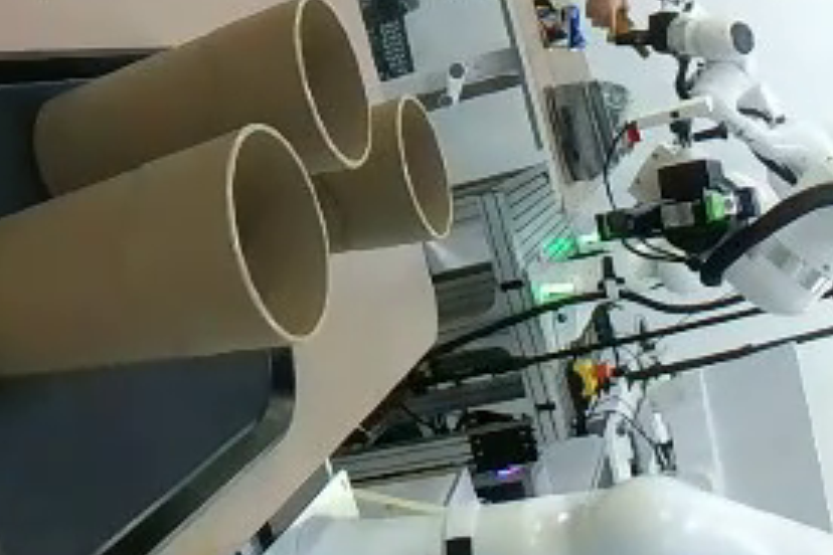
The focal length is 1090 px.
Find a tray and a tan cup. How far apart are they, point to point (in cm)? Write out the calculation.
Tray: pixel (79, 469), depth: about 52.6 cm
Tan cup: pixel (191, 254), depth: about 38.1 cm
Gap in the image plane: about 14.3 cm
Depth gap = 52.6 - 38.1 = 14.5 cm
Straight-line distance = sqrt(gap in the image plane^2 + depth gap^2) = sqrt(14.3^2 + 14.5^2) = 20.4 cm
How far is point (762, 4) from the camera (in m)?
3.15
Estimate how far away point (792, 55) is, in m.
3.16
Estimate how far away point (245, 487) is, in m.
0.69
